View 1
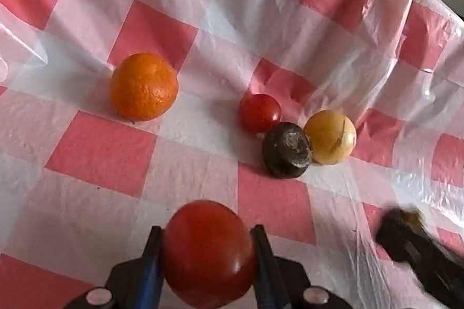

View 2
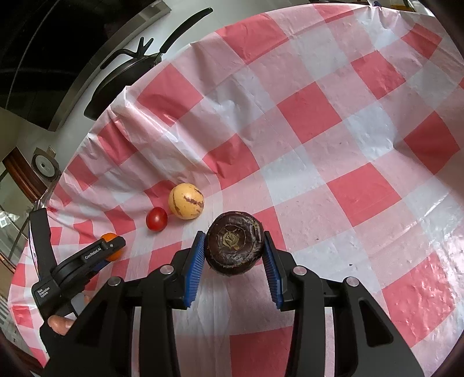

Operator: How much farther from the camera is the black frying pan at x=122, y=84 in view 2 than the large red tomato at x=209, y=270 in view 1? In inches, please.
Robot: 9.5 inches
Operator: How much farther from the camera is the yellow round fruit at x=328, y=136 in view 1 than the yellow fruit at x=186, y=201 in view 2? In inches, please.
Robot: 1.5 inches
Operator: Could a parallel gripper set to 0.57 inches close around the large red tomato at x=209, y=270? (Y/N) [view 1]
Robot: N
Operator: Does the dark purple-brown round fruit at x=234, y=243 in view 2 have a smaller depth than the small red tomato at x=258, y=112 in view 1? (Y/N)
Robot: Y
